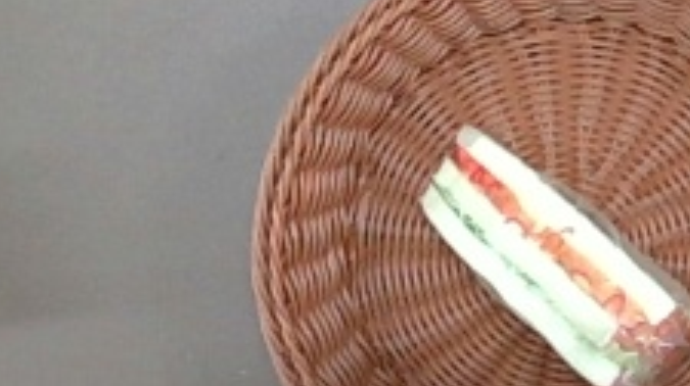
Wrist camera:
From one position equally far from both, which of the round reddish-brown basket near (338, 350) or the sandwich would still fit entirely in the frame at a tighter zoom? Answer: the sandwich
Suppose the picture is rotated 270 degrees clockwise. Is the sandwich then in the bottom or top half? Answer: top
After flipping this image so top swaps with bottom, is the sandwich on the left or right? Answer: right
